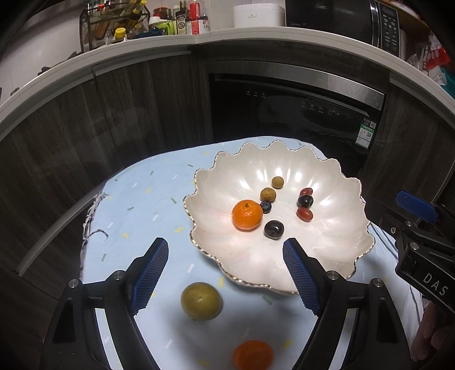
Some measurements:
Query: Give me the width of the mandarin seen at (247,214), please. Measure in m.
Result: approx. 0.047 metres
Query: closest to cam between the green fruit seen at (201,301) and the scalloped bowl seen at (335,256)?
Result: the green fruit
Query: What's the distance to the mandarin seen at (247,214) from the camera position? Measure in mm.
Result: approx. 250 millimetres
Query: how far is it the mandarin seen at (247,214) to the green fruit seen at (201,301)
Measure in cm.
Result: approx. 13.6 centimetres
